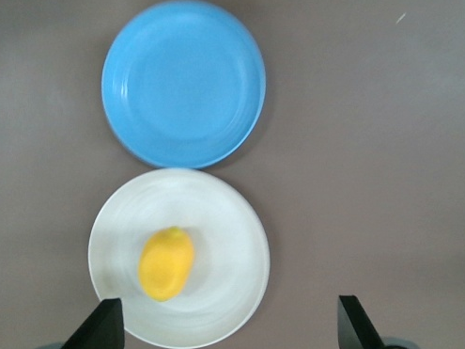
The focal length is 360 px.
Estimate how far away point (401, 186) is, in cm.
44.0
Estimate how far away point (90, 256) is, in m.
0.441
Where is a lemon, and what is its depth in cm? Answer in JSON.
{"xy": [166, 262], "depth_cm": 41.0}
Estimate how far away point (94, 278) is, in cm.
44.4
